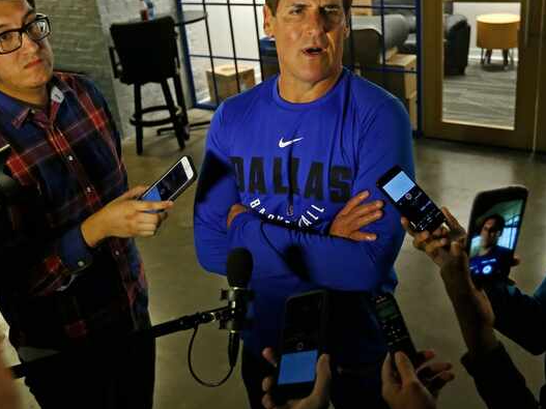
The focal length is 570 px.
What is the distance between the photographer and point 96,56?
4746 millimetres

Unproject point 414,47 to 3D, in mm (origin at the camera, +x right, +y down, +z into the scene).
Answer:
(1097, -1218, 4274)

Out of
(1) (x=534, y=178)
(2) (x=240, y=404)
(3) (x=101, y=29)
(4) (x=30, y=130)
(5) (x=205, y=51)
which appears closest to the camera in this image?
(4) (x=30, y=130)

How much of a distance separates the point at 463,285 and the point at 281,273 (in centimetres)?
41

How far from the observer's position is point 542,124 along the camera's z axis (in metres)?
3.90

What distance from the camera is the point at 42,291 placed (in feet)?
4.70

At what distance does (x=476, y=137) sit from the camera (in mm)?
4256

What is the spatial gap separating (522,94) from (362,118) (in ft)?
10.1

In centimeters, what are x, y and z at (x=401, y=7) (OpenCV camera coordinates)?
(96, -147, 413)

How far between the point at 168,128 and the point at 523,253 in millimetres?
3132

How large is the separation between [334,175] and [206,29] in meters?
4.45

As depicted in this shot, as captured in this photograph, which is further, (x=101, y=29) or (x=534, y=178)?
(x=101, y=29)

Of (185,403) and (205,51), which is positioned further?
(205,51)

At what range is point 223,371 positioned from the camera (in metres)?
2.49

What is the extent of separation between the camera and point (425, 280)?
2891 mm

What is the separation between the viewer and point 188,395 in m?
2.40

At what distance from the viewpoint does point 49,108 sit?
1507mm

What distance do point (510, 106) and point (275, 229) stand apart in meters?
4.36

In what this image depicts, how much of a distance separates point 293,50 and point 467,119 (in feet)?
12.5

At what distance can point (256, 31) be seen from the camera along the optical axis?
506 centimetres

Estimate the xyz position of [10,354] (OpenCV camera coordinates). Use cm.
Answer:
(-121, 70, 274)

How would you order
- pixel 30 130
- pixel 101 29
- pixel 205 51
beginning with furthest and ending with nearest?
pixel 205 51 > pixel 101 29 > pixel 30 130

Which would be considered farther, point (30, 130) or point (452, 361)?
point (452, 361)
